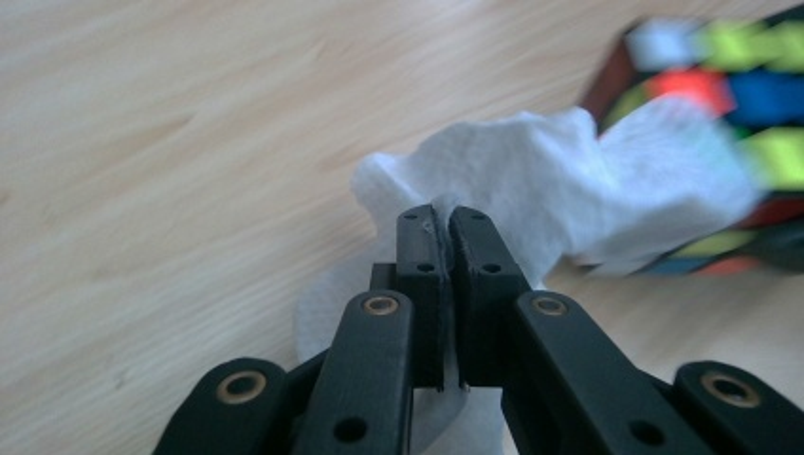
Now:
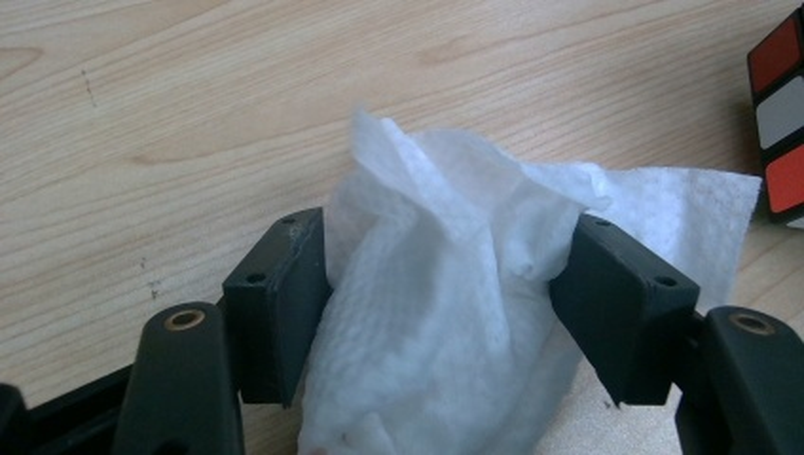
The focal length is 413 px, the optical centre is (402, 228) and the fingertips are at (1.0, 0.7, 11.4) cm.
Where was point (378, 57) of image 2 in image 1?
[288, 168]
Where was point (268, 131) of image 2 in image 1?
[206, 237]
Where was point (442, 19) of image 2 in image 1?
[337, 132]
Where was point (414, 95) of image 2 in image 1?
[318, 195]
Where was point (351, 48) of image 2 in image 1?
[266, 162]
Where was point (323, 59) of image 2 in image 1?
[245, 174]
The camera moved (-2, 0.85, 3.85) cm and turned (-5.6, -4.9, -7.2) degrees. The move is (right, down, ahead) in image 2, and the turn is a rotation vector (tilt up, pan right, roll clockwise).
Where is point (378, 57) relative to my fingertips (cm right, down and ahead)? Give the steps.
Same point in image 1: (288, 168)
Lens distortion: small
With the camera's turn undone = (288, 168) rotated by (5.6, 4.9, 7.2) degrees = (334, 116)
Disparity in y = 116 - 57 = 59 px
Pixels from centre = 116 - 228 = -112 px
Depth = (focal length * move down - pixels from centre * move ahead) / disparity = (413 * 0.85 - (-112) * 3.85) / 59 = (351.05 - (-431.2)) / 59 = 782.25 / 59 = 13.3 cm
Right of the camera = (x - centre x) * depth / focal length = (378 - 402) * 13.3 / 413 = -0.8 cm
Down from the camera = (y - centre y) * depth / focal length = (57 - 228) * 13.3 / 413 = -5.5 cm
From the fingertips = (right, down, depth) - fingertips = (-0.8, -5.5, 13.3) - (1.0, 0.7, 11.4) = (-1.8, -6.2, 1.9) cm
Between the fingers? no
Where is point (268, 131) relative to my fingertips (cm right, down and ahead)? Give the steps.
Same point in image 1: (206, 237)
Lens distortion: small
With the camera's turn undone = (206, 237) rotated by (5.6, 4.9, 7.2) degrees = (250, 175)
Disparity in y = 175 - 131 = 44 px
Pixels from centre = 175 - 228 = -53 px
Depth = (focal length * move down - pixels from centre * move ahead) / disparity = (413 * 0.85 - (-53) * 3.85) / 44 = (351.05 - (-204.05)) / 44 = 555.1 / 44 = 12.6 cm
Right of the camera = (x - centre x) * depth / focal length = (268 - 402) * 12.6 / 413 = -4.1 cm
Down from the camera = (y - centre y) * depth / focal length = (131 - 228) * 12.6 / 413 = -3.0 cm
From the fingertips = (right, down, depth) - fingertips = (-4.1, -3.0, 12.6) - (1.0, 0.7, 11.4) = (-5.1, -3.7, 1.2) cm
Between the fingers? no
